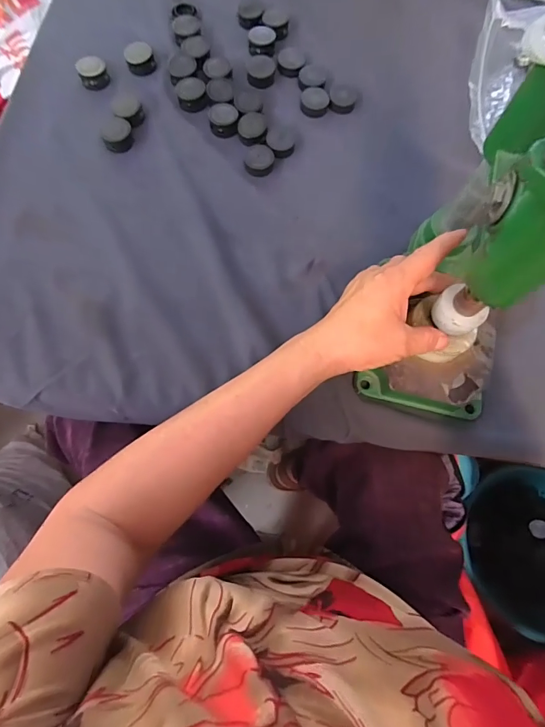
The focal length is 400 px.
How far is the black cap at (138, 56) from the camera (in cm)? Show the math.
Opposite edges: (135, 41), (145, 75)
Physical size ≈ 4.3 cm
Apparent size = sqrt((145 - 135)^2 + (75 - 41)^2) = 35 px
Distance = focal length * physical size / apparent size = 400 * 4.3 / 35 = 49.1 cm
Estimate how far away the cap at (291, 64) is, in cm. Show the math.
Opposite edges: (291, 47), (291, 77)
Physical size ≈ 3.8 cm
Apparent size = 77 - 47 = 30 px
Distance = focal length * physical size / apparent size = 400 * 3.8 / 30 = 50.7 cm
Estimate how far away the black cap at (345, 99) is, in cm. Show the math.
Opposite edges: (343, 84), (343, 114)
Physical size ≈ 3.6 cm
Apparent size = 114 - 84 = 30 px
Distance = focal length * physical size / apparent size = 400 * 3.6 / 30 = 48.0 cm
